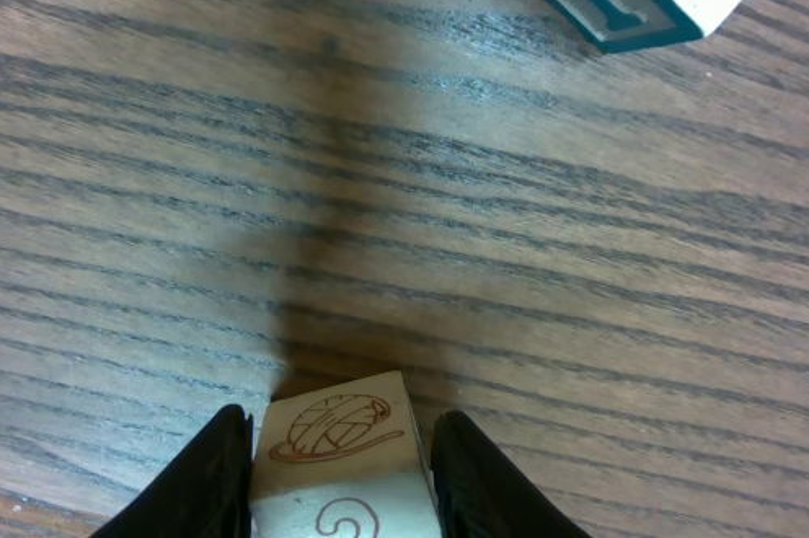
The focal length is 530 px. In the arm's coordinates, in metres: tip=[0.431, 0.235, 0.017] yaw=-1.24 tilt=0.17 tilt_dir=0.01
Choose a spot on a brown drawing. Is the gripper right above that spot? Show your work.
Brown drawing: at (335, 424)
Spot straight below the gripper: (356, 436)
Offset right in the picture ≈ -0.003 m
Offset up in the picture ≈ 0.000 m
Picture right, in the arm's axes = (cos(yaw), sin(yaw)) = (cos(-1.24), sin(-1.24)) = (0.325, -0.946)
Picture up, in the arm's axes = (-sin(yaw), cos(yaw)) = (0.946, 0.325)
Move = offset right × picture right + offset up × picture up = -0.003 × (0.325, -0.946) + 0.000 × (0.946, 0.325) = (-0.001, 0.003) m
Target = tip + move = (0.431, 0.235) + (-0.001, 0.003) = (0.430, 0.238) m
Distance to move = √((-0.001)² + 0.003²) = 0.003 m
Lined up (within 0.02 m)? 0.003 < 0.02, so yes
